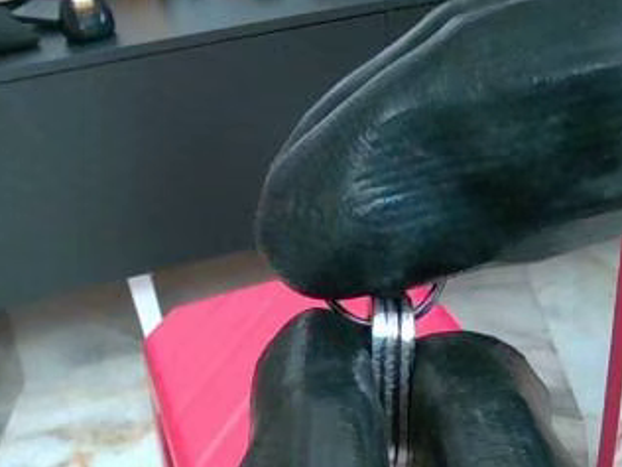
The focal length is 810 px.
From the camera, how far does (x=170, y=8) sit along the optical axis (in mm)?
1168

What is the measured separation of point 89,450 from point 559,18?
4.067ft

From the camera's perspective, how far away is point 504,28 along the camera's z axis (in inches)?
3.18

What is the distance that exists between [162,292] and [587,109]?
143.9 cm

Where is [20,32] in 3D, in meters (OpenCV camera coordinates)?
(-0.380, -0.261, 1.078)

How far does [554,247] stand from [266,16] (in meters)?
1.04

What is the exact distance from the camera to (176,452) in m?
0.61

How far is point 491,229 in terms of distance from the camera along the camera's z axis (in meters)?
0.09

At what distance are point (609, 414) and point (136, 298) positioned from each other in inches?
33.59

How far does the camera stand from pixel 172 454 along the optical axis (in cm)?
61.6

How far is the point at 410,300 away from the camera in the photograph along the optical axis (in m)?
0.10

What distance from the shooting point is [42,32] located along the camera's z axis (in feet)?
3.69

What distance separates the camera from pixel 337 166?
0.279 ft

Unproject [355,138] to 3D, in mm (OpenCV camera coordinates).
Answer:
(5, -10, 85)
